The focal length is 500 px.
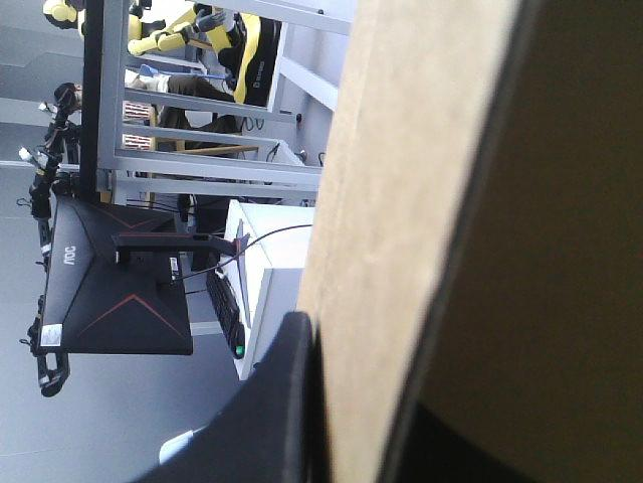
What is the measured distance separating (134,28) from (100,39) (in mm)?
2150

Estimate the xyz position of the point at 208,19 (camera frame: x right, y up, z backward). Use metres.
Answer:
(-0.676, 1.221, -3.110)

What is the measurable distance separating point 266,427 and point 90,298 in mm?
1452

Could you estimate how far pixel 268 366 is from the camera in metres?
0.09

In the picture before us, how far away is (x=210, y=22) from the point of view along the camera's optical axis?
3127 millimetres

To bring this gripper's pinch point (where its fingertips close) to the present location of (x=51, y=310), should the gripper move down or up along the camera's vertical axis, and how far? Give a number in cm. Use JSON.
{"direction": "down", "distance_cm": 21.4}

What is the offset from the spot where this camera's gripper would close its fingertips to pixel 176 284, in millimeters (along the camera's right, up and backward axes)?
(-433, -178, -1405)

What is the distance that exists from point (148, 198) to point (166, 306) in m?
0.73

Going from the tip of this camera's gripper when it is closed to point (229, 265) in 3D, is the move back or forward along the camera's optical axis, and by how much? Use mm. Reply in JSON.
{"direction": "forward", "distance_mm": 1628}

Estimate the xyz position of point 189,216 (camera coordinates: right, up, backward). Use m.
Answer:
(-0.534, -0.004, -2.079)

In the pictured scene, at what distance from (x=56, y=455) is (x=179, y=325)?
153.8 cm

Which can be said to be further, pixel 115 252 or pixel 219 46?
pixel 219 46

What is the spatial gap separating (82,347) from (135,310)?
17.8cm

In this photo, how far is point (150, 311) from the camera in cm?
139.9

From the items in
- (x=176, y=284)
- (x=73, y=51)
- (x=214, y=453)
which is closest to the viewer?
(x=214, y=453)

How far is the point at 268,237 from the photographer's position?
1.59 meters

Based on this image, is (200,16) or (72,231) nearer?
(72,231)

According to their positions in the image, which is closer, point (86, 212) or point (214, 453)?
point (214, 453)

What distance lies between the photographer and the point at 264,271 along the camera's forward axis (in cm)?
146.3

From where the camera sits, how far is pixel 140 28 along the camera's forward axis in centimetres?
340.0

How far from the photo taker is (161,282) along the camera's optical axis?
1.51 metres

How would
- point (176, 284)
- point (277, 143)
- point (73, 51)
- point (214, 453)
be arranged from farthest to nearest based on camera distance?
point (73, 51)
point (277, 143)
point (176, 284)
point (214, 453)

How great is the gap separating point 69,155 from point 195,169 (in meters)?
0.54

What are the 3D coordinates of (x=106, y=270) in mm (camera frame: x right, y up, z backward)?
(-624, -161, -1485)

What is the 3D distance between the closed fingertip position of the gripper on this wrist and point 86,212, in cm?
175.7

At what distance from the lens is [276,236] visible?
1.61 metres

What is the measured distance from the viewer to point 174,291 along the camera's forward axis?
149.8 centimetres
